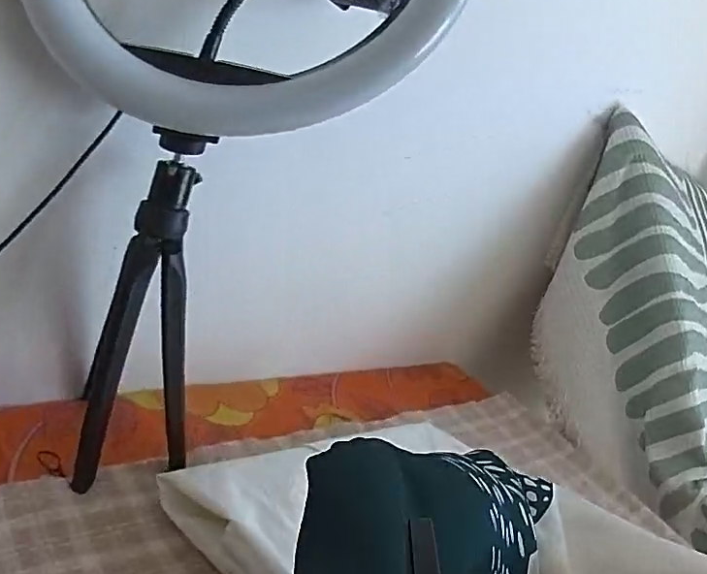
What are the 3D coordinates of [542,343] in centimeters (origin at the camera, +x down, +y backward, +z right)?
(6.9, -73.9, 24.3)

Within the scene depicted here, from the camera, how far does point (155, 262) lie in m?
0.330

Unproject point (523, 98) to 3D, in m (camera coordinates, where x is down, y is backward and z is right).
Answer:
(-0.202, -0.586, 0.172)

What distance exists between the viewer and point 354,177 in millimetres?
500

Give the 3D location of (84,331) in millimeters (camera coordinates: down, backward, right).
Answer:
(26, -398, -193)

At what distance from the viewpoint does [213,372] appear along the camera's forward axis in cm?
50.9

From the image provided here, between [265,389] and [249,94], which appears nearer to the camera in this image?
[249,94]

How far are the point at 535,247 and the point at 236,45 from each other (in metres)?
0.523

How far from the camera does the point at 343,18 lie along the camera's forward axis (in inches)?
15.57

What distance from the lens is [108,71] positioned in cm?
27.5

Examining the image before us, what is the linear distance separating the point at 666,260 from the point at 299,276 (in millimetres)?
458

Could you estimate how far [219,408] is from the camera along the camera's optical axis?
19.15 inches

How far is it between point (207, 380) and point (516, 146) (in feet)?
1.310

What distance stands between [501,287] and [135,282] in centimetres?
53.9

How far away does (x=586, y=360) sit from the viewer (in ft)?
2.286

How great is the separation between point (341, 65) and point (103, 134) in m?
0.136

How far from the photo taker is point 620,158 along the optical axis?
2.293 ft

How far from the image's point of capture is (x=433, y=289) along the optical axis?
662 millimetres

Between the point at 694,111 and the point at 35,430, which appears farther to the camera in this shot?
the point at 694,111

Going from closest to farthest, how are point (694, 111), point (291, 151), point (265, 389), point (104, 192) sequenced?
point (104, 192)
point (291, 151)
point (265, 389)
point (694, 111)

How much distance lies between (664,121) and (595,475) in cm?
57.4

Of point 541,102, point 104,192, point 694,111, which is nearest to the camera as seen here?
point 104,192

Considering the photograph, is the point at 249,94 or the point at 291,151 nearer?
the point at 249,94
